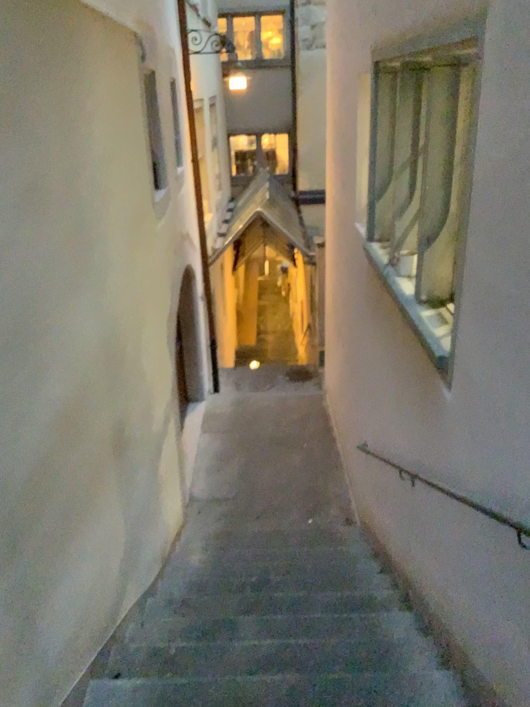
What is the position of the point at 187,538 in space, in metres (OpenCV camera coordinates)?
(-0.65, 1.63, 4.99)

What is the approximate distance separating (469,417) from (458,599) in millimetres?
841

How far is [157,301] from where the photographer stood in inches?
175

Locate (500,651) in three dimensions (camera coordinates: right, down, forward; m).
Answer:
(0.84, 1.09, 2.09)

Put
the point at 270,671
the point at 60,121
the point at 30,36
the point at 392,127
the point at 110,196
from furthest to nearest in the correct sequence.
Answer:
the point at 392,127 → the point at 110,196 → the point at 270,671 → the point at 60,121 → the point at 30,36

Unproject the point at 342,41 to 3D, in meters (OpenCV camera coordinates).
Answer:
(0.65, -2.51, 4.85)

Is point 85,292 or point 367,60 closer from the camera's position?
point 85,292

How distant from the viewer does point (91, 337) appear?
263cm

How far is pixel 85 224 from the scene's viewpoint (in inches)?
102

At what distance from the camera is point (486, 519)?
2.32 metres

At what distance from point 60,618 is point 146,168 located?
9.74 feet

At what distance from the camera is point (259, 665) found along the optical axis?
2.61 meters

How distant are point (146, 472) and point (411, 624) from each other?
1797mm

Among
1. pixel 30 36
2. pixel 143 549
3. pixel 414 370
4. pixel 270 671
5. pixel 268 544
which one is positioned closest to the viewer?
pixel 30 36

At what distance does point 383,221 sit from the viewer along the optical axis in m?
4.08

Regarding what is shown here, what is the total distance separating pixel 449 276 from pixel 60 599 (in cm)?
228

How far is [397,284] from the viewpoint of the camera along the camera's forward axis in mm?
3670

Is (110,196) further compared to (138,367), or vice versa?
(138,367)

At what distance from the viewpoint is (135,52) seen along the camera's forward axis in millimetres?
3900

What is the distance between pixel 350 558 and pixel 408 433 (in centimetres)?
143

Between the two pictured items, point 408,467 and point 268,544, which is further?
point 268,544

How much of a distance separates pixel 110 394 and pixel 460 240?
1.79 metres

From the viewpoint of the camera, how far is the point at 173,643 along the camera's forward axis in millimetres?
2904
